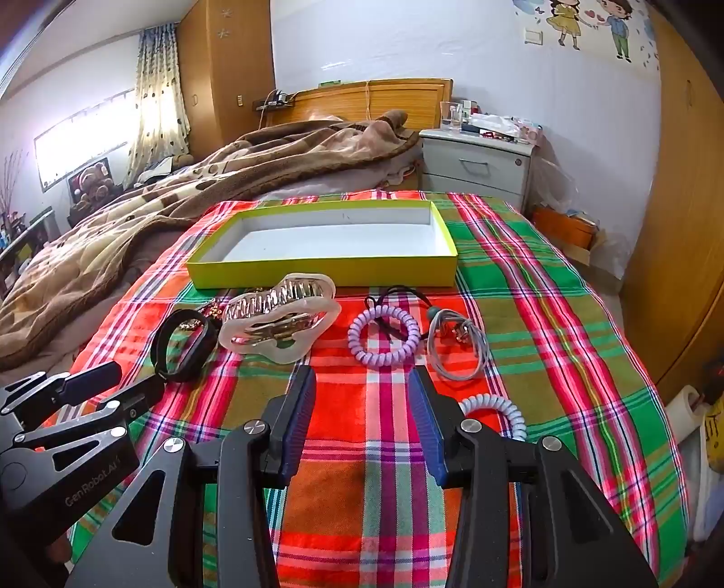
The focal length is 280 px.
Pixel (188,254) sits 0.34 m from the camera.
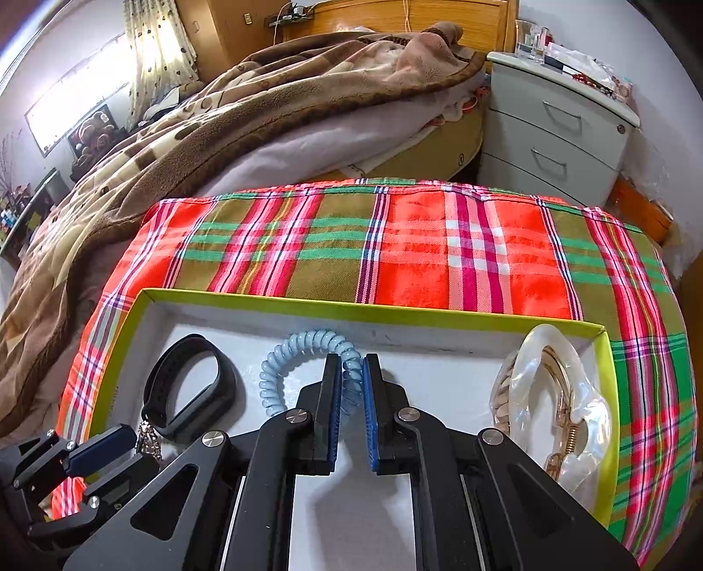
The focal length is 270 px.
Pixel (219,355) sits 0.13 m from the camera.
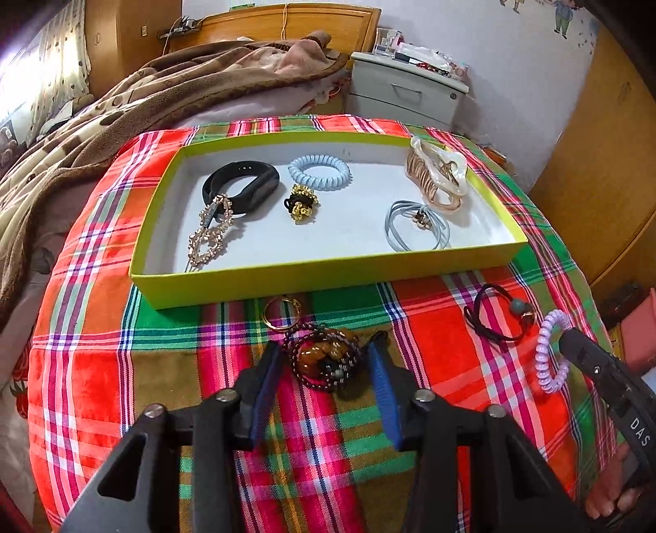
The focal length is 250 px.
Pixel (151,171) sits 0.20 m from the camera.
